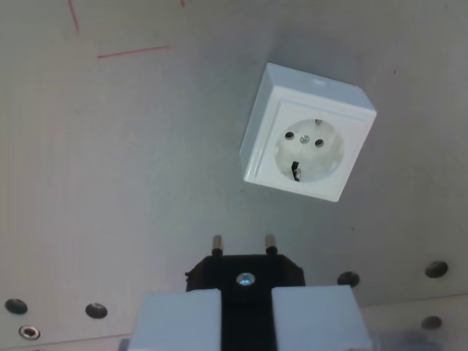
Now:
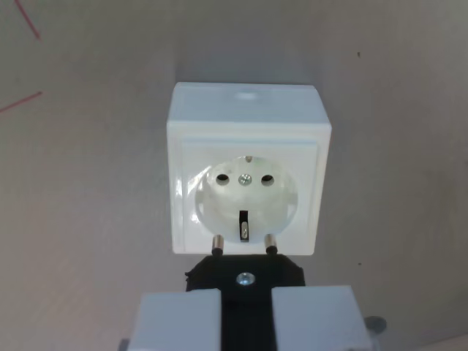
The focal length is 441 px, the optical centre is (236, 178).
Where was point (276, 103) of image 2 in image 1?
[340, 91]
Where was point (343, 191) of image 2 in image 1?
[356, 169]
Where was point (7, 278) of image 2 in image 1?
[86, 185]
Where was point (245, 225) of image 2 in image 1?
[299, 170]
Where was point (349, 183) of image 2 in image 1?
[362, 164]
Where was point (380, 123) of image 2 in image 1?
[395, 124]
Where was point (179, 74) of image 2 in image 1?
[268, 57]
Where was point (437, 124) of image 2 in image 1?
[432, 134]
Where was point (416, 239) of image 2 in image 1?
[397, 216]
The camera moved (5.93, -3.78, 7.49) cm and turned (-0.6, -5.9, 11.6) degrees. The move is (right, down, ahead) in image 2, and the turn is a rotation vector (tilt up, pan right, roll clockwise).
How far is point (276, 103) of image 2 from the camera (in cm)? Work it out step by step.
Same point in image 1: (340, 91)
Lens distortion: small
Without the rotation = (340, 91) rotated by (0.6, 5.9, -11.6) degrees = (368, 59)
Parallax in x = 368 - 276 = 92 px
Pixels from centre = 368 - 236 = 132 px
Depth = (focal length × move right - pixels from centre × move ahead) / parallax = (441 × 5.93 - 132 × 7.49) / 92 = (2615.13 - 988.68) / 92 = 1626.45 / 92 = 17.7 cm
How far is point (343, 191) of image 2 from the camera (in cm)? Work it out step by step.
Same point in image 1: (356, 169)
Lens distortion: small
Without the rotation = (356, 169) rotated by (0.6, 5.9, -11.6) degrees = (401, 135)
Parallax in x = 401 - 343 = 58 px
Pixels from centre = 401 - 236 = 165 px
Depth = (focal length × move right - pixels from centre × move ahead) / parallax = (441 × 5.93 - 165 × 7.49) / 58 = (2615.13 - 1235.85) / 58 = 1379.28 / 58 = 23.8 cm
